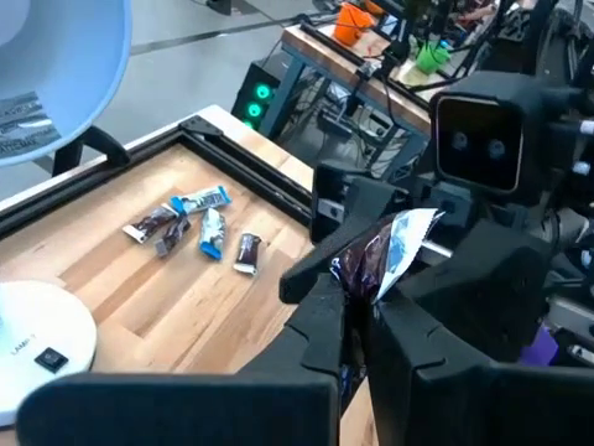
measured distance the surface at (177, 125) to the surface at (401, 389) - 71.9 cm
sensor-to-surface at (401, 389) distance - 6.4 cm
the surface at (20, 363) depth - 33.8 cm
